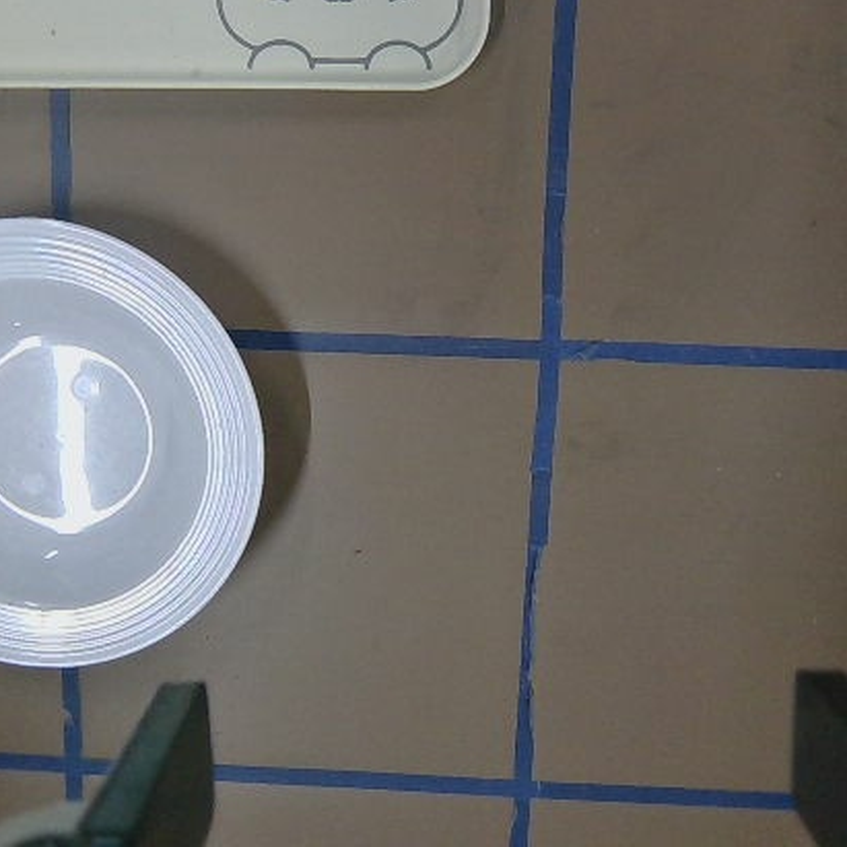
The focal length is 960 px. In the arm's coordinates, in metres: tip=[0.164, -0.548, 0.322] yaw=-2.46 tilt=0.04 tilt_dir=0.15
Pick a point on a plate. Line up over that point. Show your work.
Plate: pixel (38, 444)
Going straight down, the gripper lands at: (474, 408)
Gap right in the image ≈ -0.222 m
Gap up in the image ≈ -0.014 m
Image right, in the arm's axes = (cos(yaw), sin(yaw)) = (cos(-2.46), sin(-2.46)) = (-0.777, -0.630)
Image up, in the arm's axes = (-sin(yaw), cos(yaw)) = (0.630, -0.777)
Move = gap right × image right + gap up × image up = -0.222 × (-0.777, -0.630) + (-0.014) × (0.630, -0.777) = (0.164, 0.151) m
Target = tip + move = (0.164, -0.548) + (0.164, 0.151) = (0.328, -0.397) m
Distance to move = √(0.164² + 0.151²) = 0.223 m
Already lined up (within 0.02 m)? 0.223 ≥ 0.02, so no
